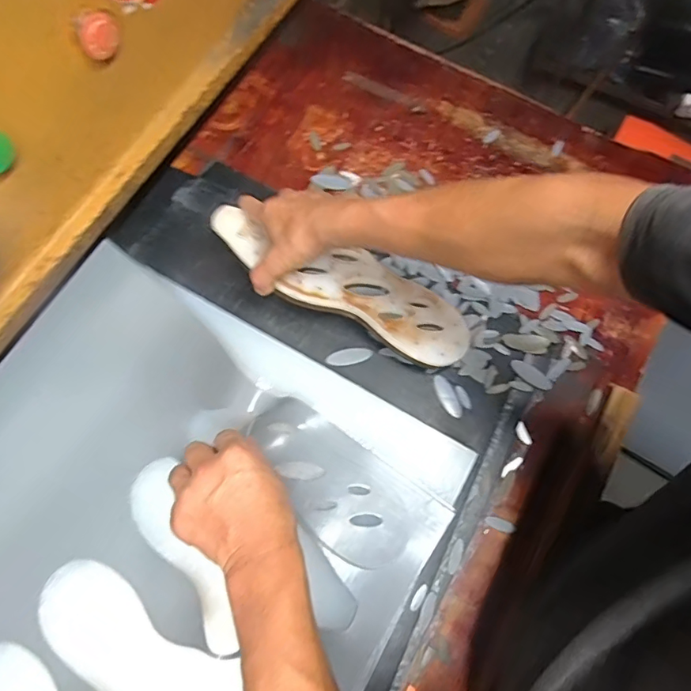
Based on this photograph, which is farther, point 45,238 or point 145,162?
point 145,162

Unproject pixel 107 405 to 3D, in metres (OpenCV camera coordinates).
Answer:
(-0.286, 0.073, 0.595)

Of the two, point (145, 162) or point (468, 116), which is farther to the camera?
point (468, 116)

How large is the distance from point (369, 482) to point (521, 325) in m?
0.27

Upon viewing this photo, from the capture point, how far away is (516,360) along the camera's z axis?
59.8 centimetres

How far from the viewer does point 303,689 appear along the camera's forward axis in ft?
0.98

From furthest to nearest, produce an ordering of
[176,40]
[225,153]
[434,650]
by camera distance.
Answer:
[225,153] > [176,40] > [434,650]

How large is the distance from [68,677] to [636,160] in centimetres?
92.2

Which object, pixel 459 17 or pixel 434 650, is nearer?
pixel 434 650

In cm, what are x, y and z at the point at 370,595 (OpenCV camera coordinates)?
(2.5, 25.1, 49.6)

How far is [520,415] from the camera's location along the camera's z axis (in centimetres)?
58.2

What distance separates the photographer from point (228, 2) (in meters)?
0.61

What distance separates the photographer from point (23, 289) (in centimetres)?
51.9

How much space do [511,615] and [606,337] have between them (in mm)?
342

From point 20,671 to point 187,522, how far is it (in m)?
0.28

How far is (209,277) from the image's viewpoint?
0.62m

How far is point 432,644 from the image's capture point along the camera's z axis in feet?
1.68

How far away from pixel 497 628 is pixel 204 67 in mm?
737

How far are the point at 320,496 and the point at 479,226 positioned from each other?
12.45 inches

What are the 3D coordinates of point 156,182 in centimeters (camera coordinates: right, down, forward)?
(-26.0, -22.4, 67.8)

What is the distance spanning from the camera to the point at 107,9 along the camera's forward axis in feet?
1.53

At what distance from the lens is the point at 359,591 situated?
1.625 ft

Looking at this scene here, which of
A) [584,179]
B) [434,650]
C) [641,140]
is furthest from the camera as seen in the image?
[641,140]
